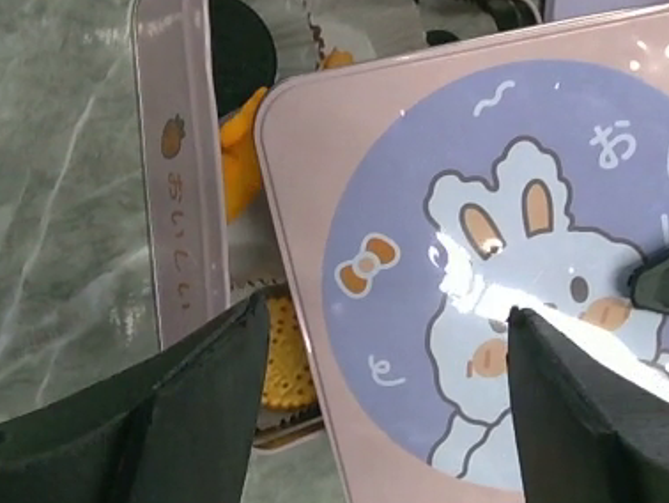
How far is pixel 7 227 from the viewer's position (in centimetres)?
25.6

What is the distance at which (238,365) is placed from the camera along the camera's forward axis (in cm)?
13.0

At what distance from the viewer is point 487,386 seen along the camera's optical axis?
0.254m

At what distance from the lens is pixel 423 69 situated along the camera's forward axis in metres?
0.234

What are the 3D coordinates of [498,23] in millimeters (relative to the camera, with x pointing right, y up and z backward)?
(84, 117, -348)

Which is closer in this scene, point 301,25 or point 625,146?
point 625,146

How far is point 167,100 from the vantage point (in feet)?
0.838

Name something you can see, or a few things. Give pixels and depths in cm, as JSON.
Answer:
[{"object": "square silver compartmented tin", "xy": [177, 179], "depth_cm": 25.9}]

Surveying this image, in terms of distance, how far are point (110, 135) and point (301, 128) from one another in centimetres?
8.1

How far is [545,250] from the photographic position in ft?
0.800

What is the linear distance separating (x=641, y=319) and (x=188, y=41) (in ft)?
0.616

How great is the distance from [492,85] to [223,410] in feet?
0.523

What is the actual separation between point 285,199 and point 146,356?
99 millimetres

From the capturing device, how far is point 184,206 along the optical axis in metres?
0.259

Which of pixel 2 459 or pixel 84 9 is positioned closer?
pixel 2 459

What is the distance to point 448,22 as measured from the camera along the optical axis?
337 millimetres

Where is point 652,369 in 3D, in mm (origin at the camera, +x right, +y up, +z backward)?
(120, -45, -250)

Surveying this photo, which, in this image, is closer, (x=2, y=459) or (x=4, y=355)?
(x=2, y=459)
